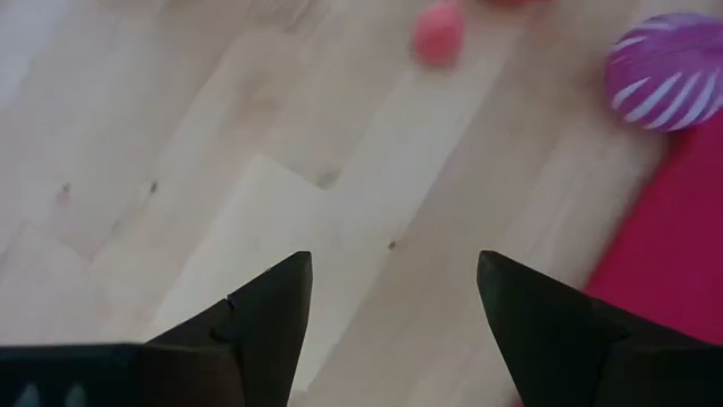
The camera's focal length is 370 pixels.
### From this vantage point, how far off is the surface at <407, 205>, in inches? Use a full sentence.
In camera coordinates, the surface at <407, 205> has a depth of 7.9 in.

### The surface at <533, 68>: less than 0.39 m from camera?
yes

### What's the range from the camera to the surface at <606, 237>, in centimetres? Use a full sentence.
The surface at <606, 237> sits 19.5 cm from the camera.

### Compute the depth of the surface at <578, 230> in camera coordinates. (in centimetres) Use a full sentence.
The depth of the surface at <578, 230> is 19.6 cm.

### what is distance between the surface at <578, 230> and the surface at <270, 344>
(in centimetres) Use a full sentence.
distance from the surface at <578, 230> to the surface at <270, 344> is roughly 18.3 cm

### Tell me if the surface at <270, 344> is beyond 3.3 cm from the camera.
yes

